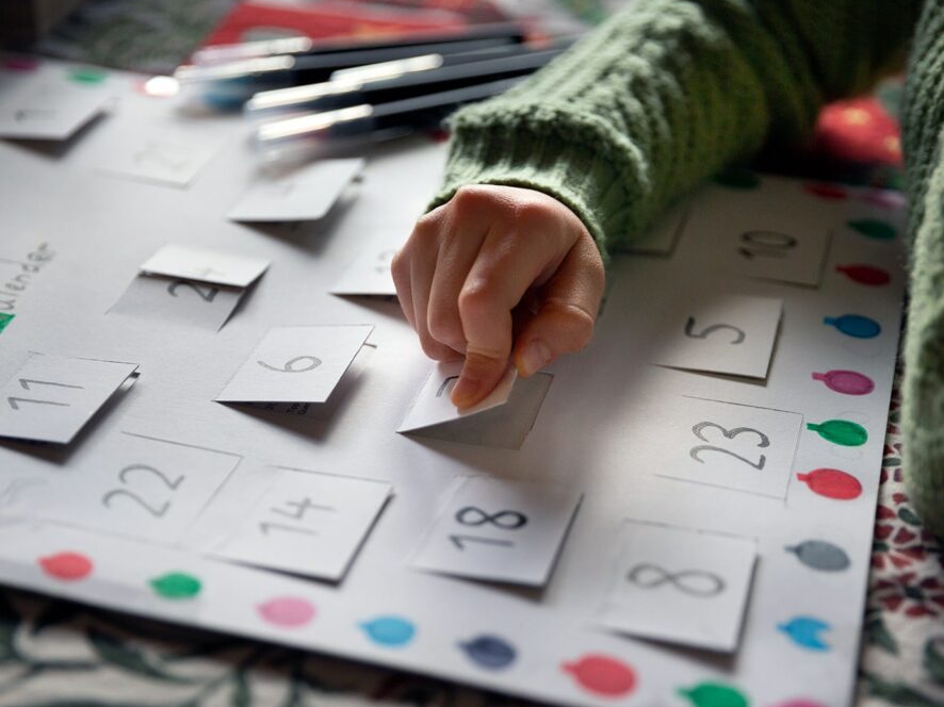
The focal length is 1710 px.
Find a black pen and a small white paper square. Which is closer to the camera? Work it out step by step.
Black pen: pixel (402, 81), depth ≈ 71.0 cm
Small white paper square: pixel (306, 523), depth ≈ 50.8 cm
Compare the depths: 50.8 < 71.0
Answer: small white paper square
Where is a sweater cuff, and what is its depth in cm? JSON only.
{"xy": [551, 164], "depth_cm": 60.1}
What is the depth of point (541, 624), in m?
0.48
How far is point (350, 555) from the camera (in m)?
0.50
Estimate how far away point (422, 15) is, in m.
0.80
